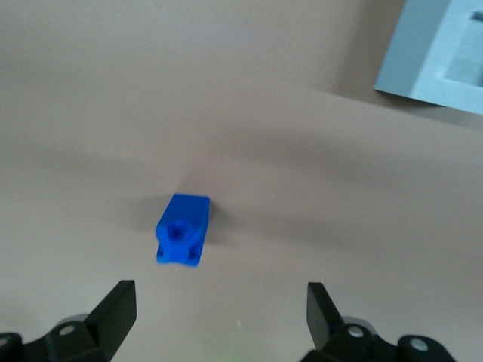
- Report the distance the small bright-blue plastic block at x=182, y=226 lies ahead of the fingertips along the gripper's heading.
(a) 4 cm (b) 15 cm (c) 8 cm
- b
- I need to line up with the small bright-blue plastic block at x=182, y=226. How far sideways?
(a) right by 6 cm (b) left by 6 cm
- b
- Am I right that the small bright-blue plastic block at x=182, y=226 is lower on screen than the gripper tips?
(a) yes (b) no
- b
